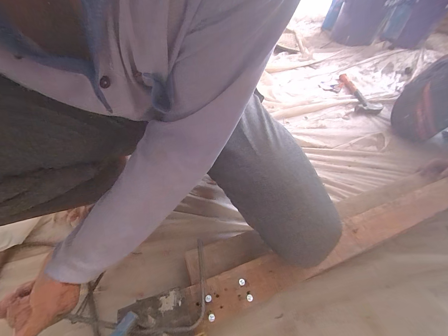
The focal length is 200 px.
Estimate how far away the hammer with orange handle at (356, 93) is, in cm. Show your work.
Opposite edges: (338, 79), (379, 113)
Real size ≈ 23.6 cm
Apparent size = √((379 − 338)² + (113 − 79)²) = 53 px
Depth = focal length × real size ÷ apparent size = 200 × 23.6 ÷ 53 = 89.1 cm
